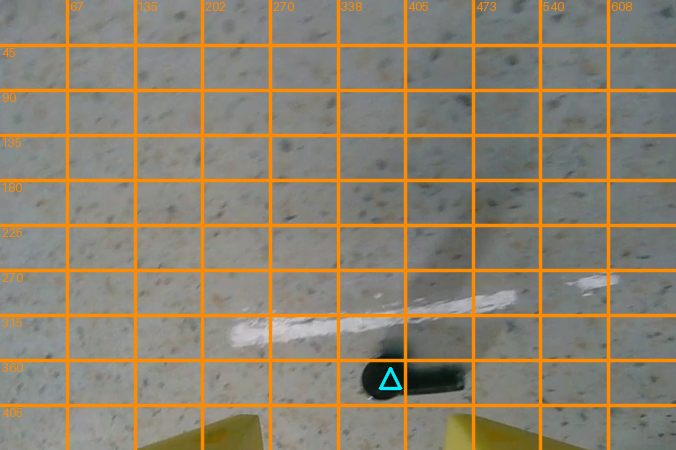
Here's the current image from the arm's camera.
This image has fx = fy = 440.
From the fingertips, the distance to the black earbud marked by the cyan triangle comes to 4.9 centimeters.
